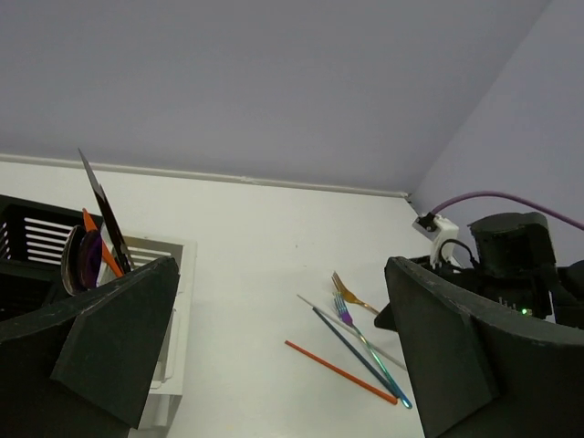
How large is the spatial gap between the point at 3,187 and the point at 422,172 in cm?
98.1

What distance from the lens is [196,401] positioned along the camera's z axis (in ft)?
1.381

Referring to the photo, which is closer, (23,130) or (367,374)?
(367,374)

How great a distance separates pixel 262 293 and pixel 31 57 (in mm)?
510

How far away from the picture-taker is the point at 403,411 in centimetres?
51.7

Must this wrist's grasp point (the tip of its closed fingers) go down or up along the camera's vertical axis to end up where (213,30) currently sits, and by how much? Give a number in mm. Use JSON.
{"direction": "up", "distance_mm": 343}

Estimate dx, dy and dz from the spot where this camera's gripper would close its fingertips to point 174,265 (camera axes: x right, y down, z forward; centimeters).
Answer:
(-4.3, 0.0, -0.5)

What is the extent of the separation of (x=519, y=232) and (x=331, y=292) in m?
0.347

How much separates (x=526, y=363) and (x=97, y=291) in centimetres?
10.5

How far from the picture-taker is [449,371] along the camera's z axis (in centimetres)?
8.9

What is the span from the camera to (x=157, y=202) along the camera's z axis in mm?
651

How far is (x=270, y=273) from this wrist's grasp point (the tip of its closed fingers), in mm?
482

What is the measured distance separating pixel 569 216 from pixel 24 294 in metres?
0.934

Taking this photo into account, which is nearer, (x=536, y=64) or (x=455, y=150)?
(x=536, y=64)

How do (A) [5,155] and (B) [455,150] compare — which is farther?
(B) [455,150]

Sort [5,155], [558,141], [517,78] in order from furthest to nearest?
[517,78] → [558,141] → [5,155]

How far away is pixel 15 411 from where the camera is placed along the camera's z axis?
2.58 inches

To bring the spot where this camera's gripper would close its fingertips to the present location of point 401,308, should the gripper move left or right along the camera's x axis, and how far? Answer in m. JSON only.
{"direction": "right", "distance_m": 0.044}

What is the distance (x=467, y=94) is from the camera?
889mm

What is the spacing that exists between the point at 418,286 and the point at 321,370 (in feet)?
1.482

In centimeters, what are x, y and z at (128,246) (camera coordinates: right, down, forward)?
(-19.3, 2.6, 41.3)

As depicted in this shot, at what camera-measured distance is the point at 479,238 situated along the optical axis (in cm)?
38.0

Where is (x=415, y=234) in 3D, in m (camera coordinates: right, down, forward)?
(0.313, 0.025, 0.922)

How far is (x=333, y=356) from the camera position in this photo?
1.785 ft

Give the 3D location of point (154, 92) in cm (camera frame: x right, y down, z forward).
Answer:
(-25.3, -23.8, 64.2)

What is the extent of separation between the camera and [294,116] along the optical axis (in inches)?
30.48

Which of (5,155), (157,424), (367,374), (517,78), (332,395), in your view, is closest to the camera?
(157,424)
